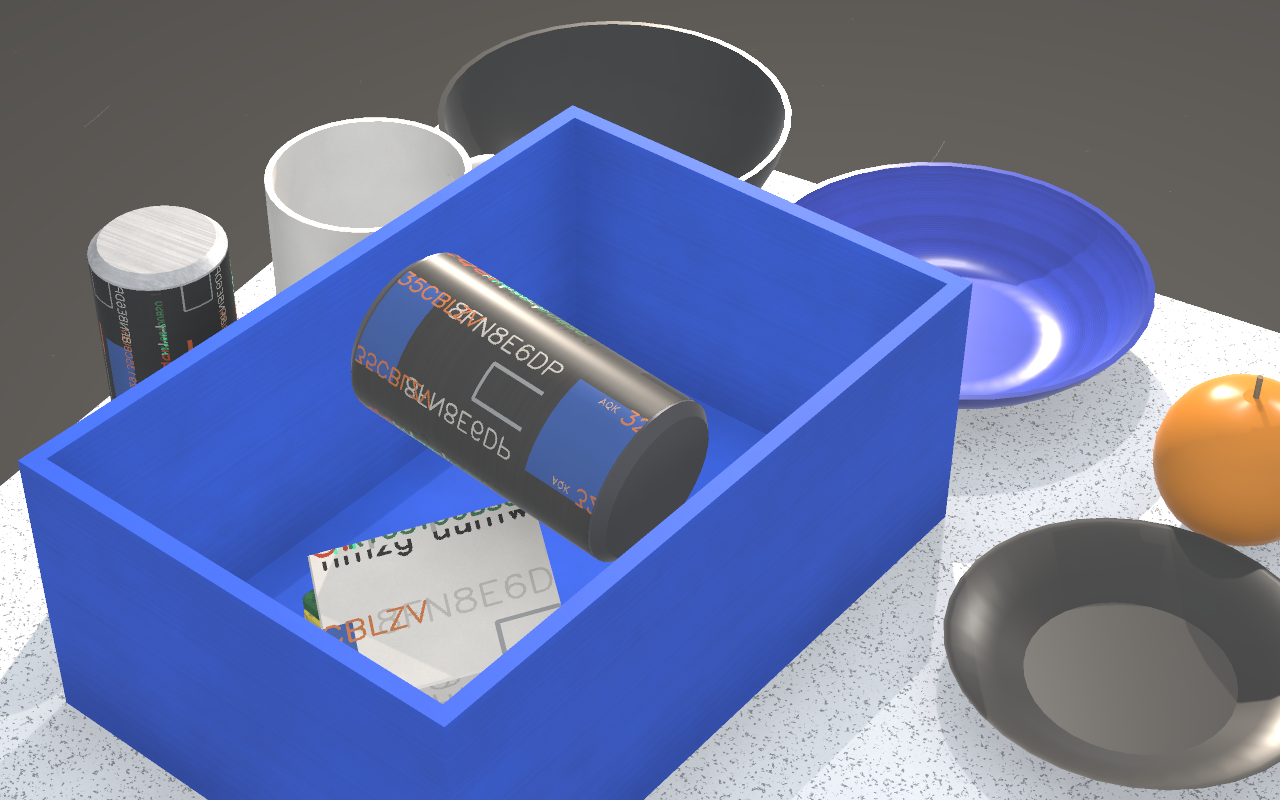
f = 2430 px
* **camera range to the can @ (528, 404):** 85 centimetres
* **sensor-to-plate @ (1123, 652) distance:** 94 centimetres
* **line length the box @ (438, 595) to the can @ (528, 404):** 8 centimetres
